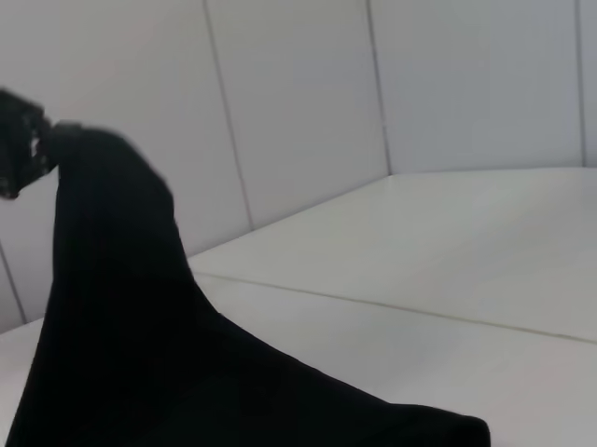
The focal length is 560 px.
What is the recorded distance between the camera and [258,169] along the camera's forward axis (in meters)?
1.011

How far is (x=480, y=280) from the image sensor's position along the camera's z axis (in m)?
0.583

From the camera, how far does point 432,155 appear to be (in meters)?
1.165

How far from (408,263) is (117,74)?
49.6cm

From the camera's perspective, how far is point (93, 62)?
800 millimetres

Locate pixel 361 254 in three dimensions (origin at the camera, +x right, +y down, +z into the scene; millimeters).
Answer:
(76, 40, 753)

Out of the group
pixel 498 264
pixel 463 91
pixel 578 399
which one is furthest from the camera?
pixel 463 91

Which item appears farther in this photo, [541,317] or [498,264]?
[498,264]

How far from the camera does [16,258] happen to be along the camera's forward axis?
0.753m

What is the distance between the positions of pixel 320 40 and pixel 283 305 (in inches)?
25.20

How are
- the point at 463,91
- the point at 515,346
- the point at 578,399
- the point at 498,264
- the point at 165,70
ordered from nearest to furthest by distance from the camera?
the point at 578,399, the point at 515,346, the point at 498,264, the point at 165,70, the point at 463,91

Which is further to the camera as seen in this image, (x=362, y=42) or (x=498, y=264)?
(x=362, y=42)

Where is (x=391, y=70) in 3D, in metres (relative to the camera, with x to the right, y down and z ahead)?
(0.179, -0.319, 1.167)

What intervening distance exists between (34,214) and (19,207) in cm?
2.2

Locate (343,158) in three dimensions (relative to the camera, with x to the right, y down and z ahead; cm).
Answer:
(8.1, -13.6, 115.4)

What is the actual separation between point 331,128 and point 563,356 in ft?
2.553

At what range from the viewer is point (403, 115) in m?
1.183

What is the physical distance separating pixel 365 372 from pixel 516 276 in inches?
8.65

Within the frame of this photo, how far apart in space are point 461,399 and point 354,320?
0.565 feet

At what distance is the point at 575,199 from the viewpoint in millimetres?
801

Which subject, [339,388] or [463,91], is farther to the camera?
[463,91]

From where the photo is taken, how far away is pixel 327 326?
1.796 ft

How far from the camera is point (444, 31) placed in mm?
1060
